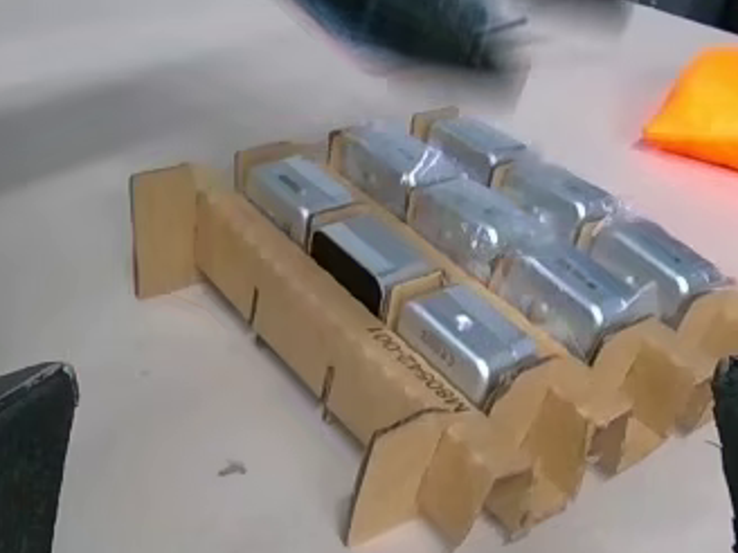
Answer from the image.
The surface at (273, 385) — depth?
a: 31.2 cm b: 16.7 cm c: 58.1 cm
a

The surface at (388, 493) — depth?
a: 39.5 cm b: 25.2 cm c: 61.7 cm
b

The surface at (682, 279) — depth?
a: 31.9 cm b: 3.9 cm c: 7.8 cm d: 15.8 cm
a

